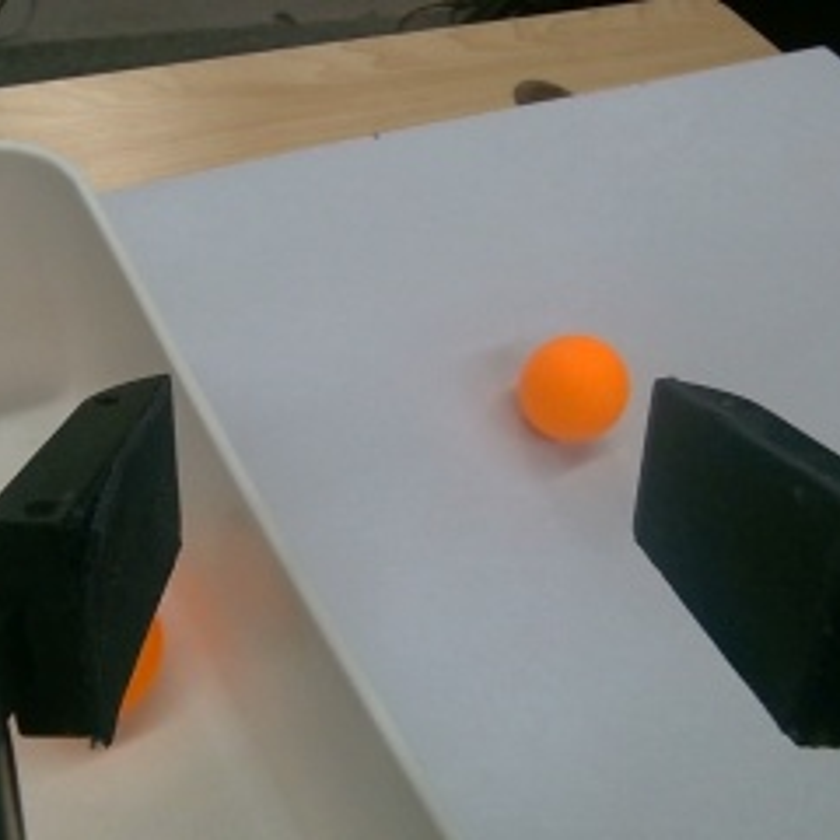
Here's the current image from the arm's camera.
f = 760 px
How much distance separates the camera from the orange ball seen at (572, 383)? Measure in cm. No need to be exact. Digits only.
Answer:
28
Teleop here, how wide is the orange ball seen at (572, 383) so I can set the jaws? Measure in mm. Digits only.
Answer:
39
